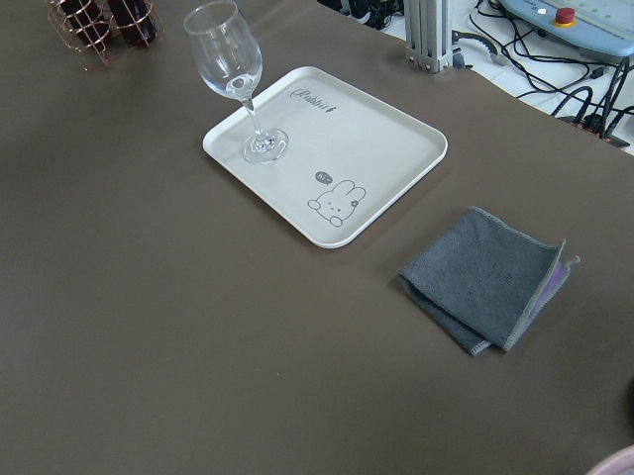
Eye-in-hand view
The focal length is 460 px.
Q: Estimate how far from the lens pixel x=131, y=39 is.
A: In camera coordinates, pixel x=131, y=39 has a depth of 900 mm.
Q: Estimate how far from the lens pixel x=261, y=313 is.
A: In camera coordinates, pixel x=261, y=313 has a depth of 504 mm.
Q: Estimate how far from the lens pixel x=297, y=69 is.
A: In camera coordinates, pixel x=297, y=69 has a depth of 733 mm.
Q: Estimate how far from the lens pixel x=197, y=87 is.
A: In camera coordinates, pixel x=197, y=87 has a depth of 785 mm.
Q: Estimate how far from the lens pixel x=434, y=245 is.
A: In camera coordinates, pixel x=434, y=245 has a depth of 487 mm.
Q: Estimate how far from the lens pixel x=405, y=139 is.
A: In camera coordinates, pixel x=405, y=139 has a depth of 605 mm.
